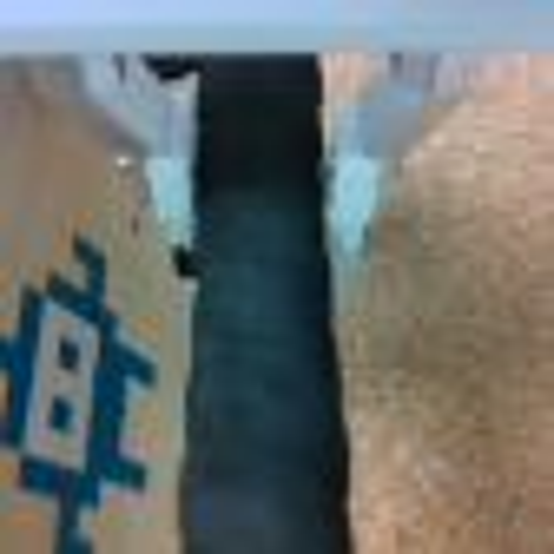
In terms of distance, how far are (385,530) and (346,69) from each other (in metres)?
0.202

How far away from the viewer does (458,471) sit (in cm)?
23.7

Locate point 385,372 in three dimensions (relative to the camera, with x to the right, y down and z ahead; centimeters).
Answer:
(3.8, 3.6, 26.0)

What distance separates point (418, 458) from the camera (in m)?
0.243

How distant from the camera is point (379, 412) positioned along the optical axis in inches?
10.02

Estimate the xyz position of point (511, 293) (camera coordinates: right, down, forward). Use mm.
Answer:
(83, 6, 256)

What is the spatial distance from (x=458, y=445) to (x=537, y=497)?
2.9 centimetres

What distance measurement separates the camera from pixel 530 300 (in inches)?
9.91

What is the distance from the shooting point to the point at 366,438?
9.93 inches

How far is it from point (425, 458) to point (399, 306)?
5.8 cm

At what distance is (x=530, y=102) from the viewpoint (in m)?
0.287

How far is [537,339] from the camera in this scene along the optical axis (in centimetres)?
24.5

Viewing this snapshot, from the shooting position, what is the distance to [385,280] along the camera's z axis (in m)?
0.275

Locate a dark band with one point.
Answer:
(260, 333)
